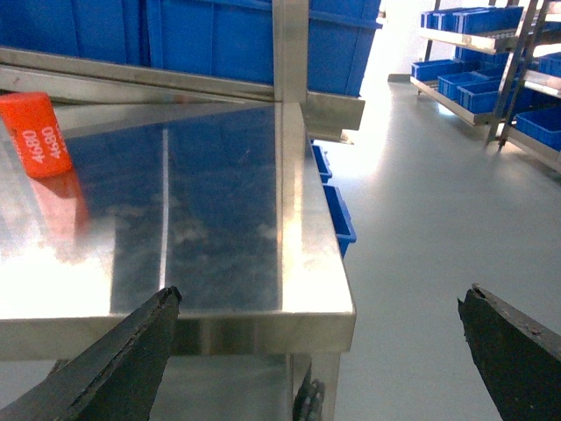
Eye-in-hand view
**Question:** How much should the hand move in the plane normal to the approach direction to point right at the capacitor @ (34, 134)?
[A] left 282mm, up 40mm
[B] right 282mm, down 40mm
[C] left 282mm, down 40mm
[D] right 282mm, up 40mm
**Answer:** C

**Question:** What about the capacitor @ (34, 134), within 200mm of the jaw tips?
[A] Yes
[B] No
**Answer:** B

